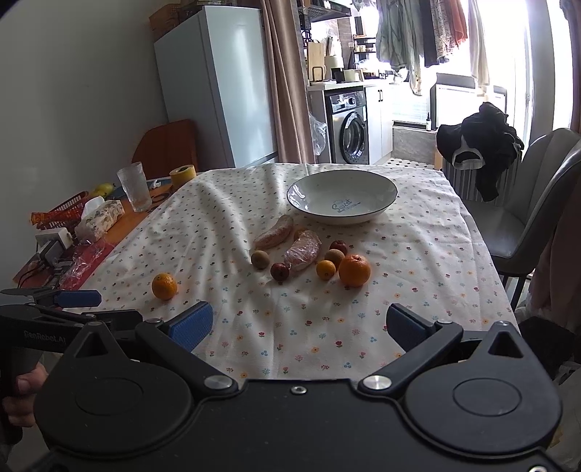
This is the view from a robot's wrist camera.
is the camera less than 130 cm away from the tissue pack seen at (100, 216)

yes

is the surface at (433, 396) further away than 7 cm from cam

no

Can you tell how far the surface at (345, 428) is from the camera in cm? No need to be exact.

4 cm

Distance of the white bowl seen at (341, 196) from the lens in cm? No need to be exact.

54 cm

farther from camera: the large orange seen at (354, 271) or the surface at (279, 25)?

the surface at (279, 25)

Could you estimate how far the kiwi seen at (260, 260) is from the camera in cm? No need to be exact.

38 cm

